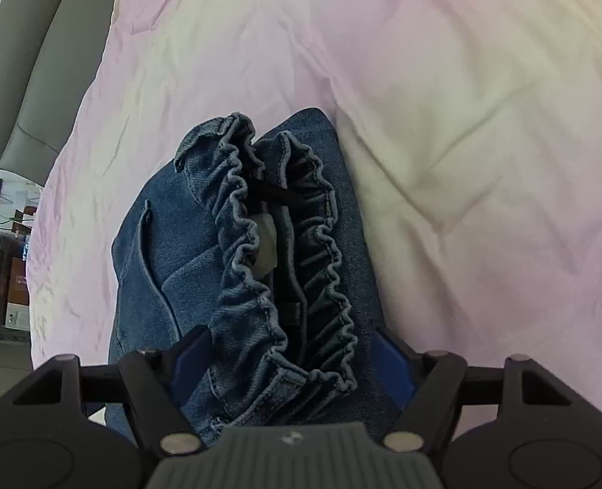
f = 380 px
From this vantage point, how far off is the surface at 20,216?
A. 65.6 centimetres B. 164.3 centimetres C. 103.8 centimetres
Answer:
B
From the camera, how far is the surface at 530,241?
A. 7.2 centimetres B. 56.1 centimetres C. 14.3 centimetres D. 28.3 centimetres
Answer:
C
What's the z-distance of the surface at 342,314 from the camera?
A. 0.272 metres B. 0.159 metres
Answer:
B
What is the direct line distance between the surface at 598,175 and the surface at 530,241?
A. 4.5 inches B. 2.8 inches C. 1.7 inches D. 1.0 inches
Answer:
C
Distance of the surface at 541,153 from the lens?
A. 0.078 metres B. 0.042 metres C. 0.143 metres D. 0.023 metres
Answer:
C
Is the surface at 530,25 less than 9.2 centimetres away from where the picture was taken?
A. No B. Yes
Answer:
A
